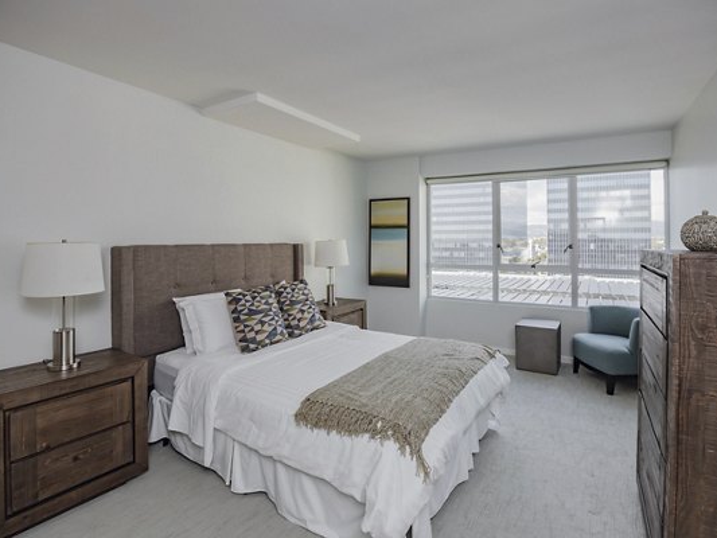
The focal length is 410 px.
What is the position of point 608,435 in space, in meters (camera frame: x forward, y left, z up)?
(2.93, -1.83, -1.21)

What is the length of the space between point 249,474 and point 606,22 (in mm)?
3041

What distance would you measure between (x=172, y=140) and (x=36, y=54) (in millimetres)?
904

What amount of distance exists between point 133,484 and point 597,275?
4.67m

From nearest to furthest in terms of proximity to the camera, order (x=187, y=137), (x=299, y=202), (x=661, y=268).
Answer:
(x=661, y=268)
(x=187, y=137)
(x=299, y=202)

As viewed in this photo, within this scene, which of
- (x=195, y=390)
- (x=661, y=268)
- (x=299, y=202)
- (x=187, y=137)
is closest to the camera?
(x=661, y=268)

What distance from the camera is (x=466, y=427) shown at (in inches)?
85.9

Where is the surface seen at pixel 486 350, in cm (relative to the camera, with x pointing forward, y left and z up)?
(286, -91, -58)

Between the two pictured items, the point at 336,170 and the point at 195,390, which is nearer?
the point at 195,390

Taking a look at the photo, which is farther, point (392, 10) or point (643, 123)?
point (643, 123)

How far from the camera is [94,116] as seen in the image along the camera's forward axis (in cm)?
270

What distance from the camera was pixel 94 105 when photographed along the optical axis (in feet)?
8.83

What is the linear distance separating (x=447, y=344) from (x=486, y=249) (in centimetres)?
250

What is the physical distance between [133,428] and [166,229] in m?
1.44

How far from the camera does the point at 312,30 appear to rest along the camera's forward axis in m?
2.12

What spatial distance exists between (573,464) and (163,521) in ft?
7.85

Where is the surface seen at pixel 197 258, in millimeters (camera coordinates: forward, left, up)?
(3216, 1263, 79)

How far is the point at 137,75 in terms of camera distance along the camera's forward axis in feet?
8.86

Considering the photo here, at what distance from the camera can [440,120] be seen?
3682 millimetres

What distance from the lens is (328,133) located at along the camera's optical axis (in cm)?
386

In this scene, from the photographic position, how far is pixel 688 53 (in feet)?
7.79

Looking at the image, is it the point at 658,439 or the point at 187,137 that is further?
the point at 187,137

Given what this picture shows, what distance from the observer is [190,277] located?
10.4 feet
